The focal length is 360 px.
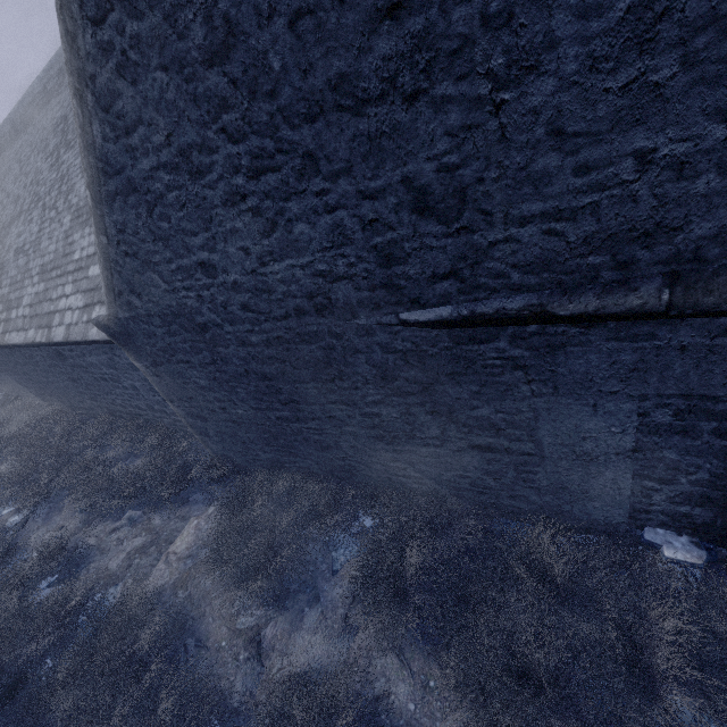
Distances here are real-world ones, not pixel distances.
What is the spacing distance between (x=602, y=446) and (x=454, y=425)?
1.22 m

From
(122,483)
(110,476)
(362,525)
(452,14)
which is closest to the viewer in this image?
(452,14)

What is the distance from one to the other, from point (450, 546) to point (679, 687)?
199cm

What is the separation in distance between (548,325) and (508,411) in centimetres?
94

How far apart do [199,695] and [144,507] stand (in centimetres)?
380

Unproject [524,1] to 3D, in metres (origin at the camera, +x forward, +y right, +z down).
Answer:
(1.63, 0.72, -1.62)

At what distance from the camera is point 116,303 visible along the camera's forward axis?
4.61m

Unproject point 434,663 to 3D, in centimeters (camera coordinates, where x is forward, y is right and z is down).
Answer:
(334, 65, 276)

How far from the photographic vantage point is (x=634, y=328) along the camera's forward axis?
233 centimetres

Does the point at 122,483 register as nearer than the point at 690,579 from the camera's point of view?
No

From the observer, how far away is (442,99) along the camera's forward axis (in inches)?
77.4

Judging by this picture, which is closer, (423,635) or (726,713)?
(726,713)

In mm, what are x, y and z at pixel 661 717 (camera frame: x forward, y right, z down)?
(2568, 2107, 2500)

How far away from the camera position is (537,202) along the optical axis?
6.85 ft

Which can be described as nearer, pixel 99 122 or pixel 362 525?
pixel 99 122

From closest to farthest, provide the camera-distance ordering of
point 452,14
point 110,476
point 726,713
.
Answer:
1. point 452,14
2. point 726,713
3. point 110,476

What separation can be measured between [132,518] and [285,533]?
11.5 feet

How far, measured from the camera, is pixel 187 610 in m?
4.72

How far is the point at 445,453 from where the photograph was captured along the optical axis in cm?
388

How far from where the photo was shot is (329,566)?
454 centimetres

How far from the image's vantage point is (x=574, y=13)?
159cm

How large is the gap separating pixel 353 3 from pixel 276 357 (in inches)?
115

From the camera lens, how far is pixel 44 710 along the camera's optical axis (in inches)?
161
